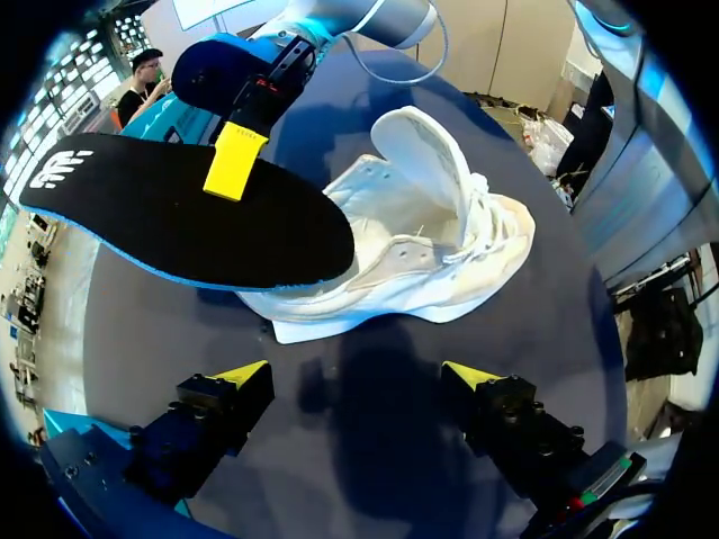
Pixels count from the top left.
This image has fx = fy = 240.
Input: Who is nearer to the camera, pixel column 398, row 361 or pixel column 366, row 297? Reply in plain English.
Output: The nearer one is pixel column 366, row 297.
Input: How far apart are pixel column 414, row 198 and pixel column 519, row 357 in real space, point to point? Roughly is fine. Reply in plain English.
Output: I'd say 19 centimeters.
Input: Find the distance between pixel column 519, row 357 and the camera. Roughly is fine. Reply in plain English.
Output: Roughly 19 centimeters.
Input: Judging from the image, how far is pixel column 437, row 178 from pixel column 472, row 278? Roughly is fine. Reply in plain English.
Output: Close to 9 centimeters.
Input: depth of pixel column 277, row 241
Roughly is fine. Reply in plain English.
Output: Around 11 centimeters.
Input: Pixel column 414, row 198: more than 43 centimeters from the lens or not? Yes or no?
Output: no
Input: If you measured from the camera, would pixel column 472, row 278 or pixel column 437, row 178 be closer? Reply in plain English.
Output: Pixel column 437, row 178 is nearer.
Input: what is distance between pixel column 398, row 361 and pixel column 366, row 297
Roughly is fine. Reply in plain English.
Output: About 9 centimeters apart.
